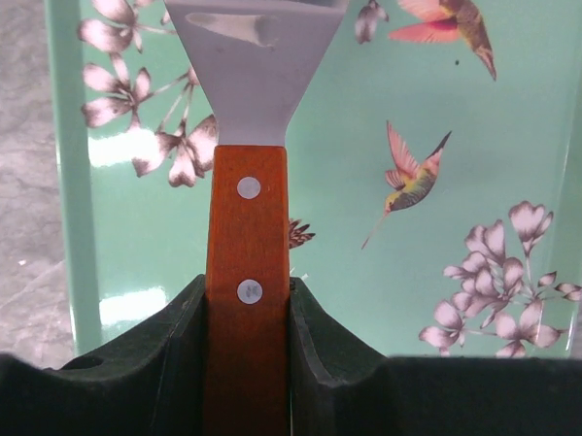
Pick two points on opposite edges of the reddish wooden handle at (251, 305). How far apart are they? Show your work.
True size ≈ 2.2 cm
Edge pixels: (208, 305), (288, 305)
Size in pixels = 288 - 208 = 80 px
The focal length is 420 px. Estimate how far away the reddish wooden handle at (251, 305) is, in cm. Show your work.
Depth = focal length * true size / size in pixels = 420 * 2.2 / 80 = 11.6 cm
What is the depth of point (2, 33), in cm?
22.4
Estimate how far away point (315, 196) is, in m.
0.250
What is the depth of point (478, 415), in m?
0.031
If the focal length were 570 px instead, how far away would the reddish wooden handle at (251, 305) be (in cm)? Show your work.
Depth = focal length * true size / size in pixels = 570 * 2.2 / 80 = 15.7 cm
